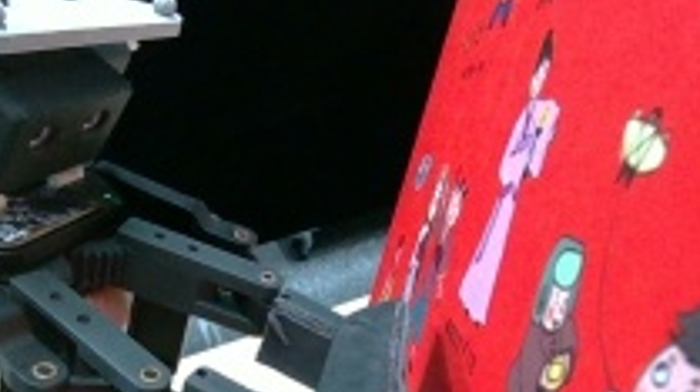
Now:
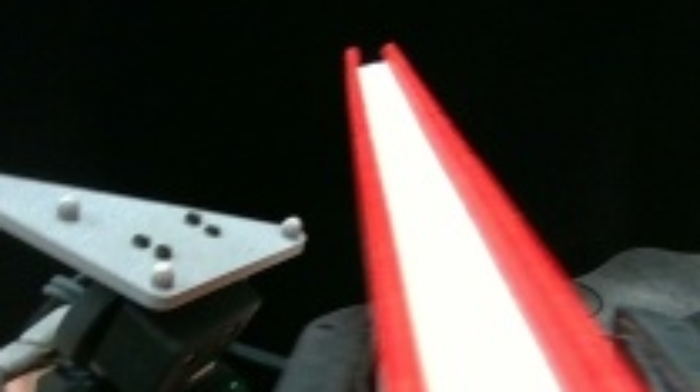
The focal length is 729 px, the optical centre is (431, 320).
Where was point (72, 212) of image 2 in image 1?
moved
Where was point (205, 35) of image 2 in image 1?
out of view
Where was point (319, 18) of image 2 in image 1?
out of view
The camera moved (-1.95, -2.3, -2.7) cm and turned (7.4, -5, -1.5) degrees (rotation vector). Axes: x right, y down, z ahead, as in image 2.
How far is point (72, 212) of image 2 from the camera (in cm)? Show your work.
In image 1: it moved, so can't triangulate
Depth ≈ 18.5 cm
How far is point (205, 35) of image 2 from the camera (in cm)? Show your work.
In image 1: out of view, so can't triangulate
Depth ≈ 107.3 cm
